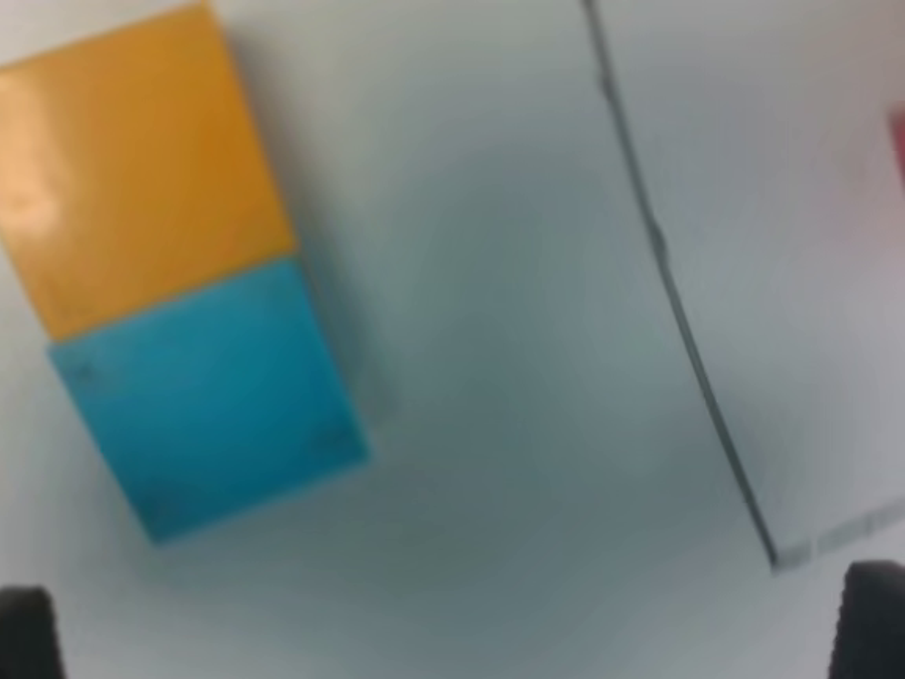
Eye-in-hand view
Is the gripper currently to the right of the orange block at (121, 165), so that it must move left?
yes
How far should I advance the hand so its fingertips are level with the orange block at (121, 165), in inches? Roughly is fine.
2
